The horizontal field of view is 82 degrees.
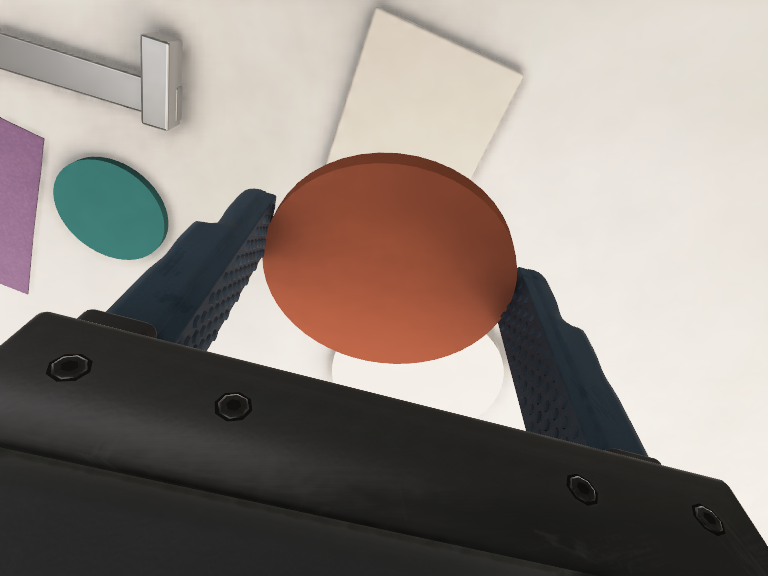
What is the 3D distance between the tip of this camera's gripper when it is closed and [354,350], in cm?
4.3

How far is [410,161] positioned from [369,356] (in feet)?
0.266

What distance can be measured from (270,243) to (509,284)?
0.078 metres

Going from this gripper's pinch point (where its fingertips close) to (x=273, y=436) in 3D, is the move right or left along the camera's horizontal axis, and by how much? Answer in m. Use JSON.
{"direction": "left", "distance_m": 0.017}

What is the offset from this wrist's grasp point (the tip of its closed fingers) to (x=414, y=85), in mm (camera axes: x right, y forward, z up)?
(16, 130, 118)

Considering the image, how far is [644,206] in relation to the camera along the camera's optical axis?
12.85 inches

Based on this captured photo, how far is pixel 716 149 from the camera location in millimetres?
302

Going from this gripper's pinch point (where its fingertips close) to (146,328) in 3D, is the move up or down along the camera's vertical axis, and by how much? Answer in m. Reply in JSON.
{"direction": "down", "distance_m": 0.018}

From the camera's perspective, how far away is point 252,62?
287mm

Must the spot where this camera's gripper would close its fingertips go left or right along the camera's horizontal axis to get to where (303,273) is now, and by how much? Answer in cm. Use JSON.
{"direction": "left", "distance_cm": 3.0}

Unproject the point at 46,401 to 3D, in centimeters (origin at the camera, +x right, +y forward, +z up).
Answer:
(-3.9, 5.1, -1.3)

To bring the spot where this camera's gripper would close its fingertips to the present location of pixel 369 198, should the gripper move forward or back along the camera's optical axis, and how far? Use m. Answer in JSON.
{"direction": "back", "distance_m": 0.024}

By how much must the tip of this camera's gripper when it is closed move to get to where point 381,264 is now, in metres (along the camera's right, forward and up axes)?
(-0.004, -0.009, -0.003)

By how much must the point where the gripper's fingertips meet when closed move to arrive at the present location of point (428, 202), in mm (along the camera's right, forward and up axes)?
(10, -25, 13)

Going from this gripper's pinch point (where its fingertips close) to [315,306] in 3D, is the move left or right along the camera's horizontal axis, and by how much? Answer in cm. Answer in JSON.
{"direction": "left", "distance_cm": 2.8}

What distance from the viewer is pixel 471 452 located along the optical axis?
0.063m

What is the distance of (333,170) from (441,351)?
0.080 m

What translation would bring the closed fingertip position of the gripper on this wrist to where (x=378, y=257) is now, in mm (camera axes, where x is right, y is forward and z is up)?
(-5, -11, -1)

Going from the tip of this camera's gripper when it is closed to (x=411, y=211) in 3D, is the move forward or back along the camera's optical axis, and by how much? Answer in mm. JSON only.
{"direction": "back", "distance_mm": 23}

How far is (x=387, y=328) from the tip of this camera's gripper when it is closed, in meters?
0.028
